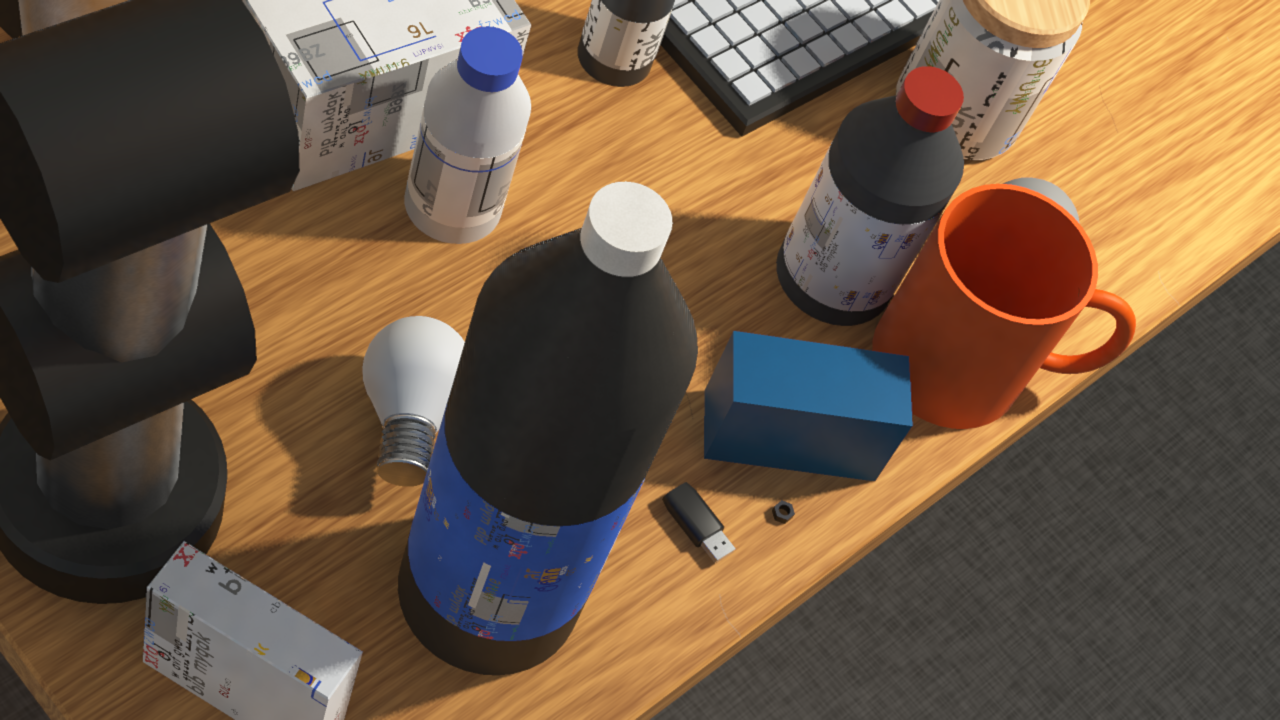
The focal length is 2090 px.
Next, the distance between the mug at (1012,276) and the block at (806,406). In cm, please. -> 16.3
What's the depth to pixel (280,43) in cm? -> 103.6
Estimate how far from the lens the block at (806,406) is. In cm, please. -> 102.0
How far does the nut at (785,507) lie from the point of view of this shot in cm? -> 105.3
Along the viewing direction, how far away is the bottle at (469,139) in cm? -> 102.0
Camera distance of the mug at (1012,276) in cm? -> 111.2
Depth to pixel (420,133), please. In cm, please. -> 104.8
